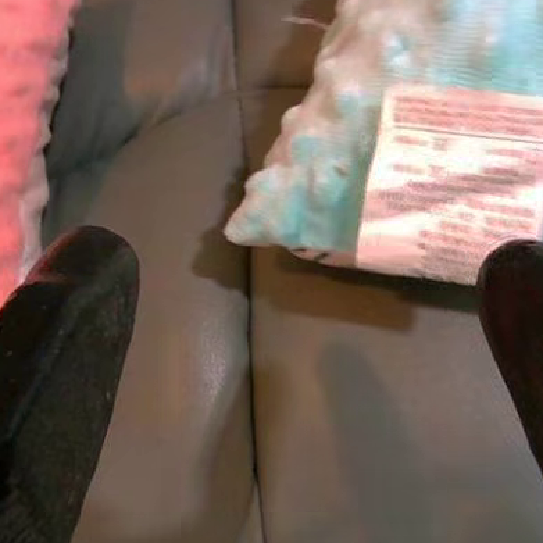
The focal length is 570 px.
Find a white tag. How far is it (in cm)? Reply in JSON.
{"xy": [461, 178], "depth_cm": 16.7}
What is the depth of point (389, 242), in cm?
17.9
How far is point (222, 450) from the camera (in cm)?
21.2
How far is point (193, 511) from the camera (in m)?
0.209
